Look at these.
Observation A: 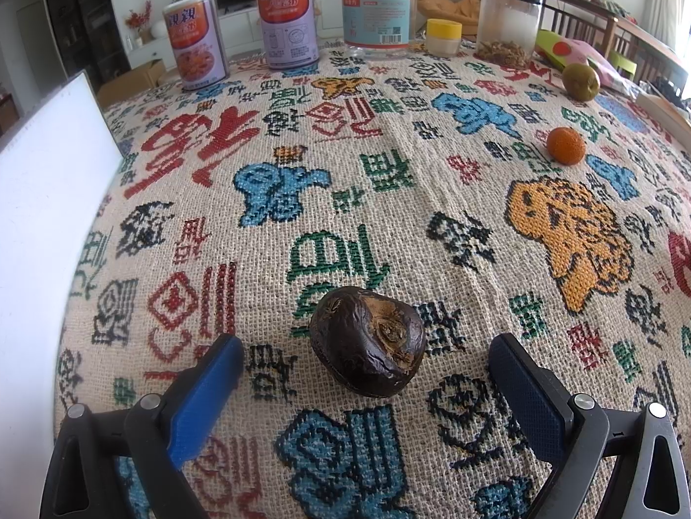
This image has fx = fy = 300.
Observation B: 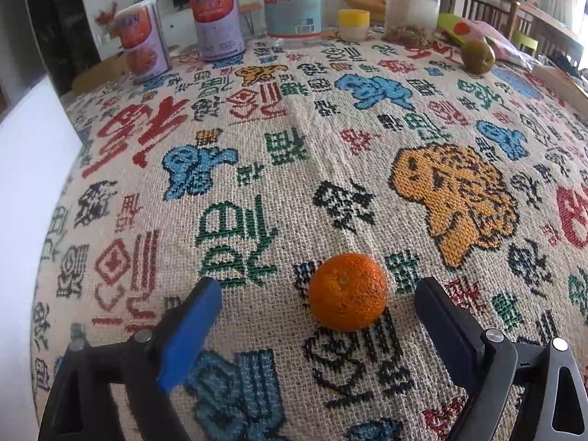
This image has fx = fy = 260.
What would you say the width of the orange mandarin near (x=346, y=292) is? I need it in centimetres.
3.2
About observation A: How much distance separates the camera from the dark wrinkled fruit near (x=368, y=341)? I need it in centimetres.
8.5
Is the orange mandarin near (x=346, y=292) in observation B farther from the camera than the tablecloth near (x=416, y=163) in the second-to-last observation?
No.
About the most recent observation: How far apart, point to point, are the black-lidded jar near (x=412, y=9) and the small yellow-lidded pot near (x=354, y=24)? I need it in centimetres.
9.5
